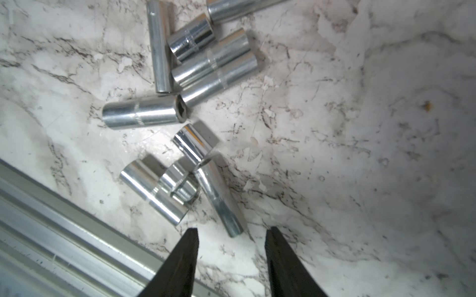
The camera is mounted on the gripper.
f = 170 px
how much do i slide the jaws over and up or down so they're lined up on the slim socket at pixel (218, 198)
1.0 cm left, then 1.2 cm up.
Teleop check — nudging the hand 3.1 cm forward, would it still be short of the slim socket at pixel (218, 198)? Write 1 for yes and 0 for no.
0
